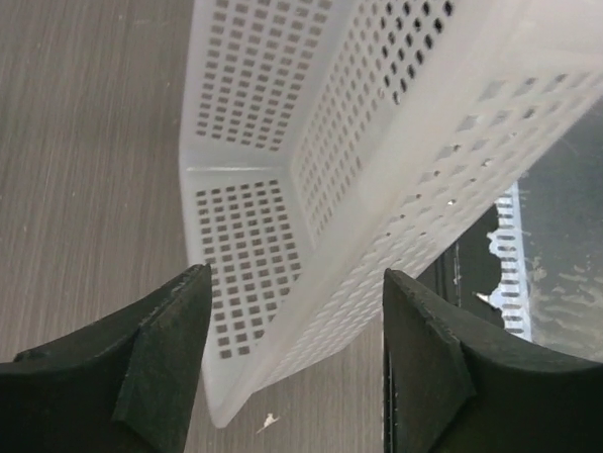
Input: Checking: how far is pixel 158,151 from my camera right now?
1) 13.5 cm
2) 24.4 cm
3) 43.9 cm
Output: 3
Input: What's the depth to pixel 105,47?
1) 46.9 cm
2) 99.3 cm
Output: 1
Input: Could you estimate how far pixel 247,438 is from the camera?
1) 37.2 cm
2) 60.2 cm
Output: 1
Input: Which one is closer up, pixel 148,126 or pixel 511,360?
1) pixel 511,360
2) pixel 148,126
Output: 1
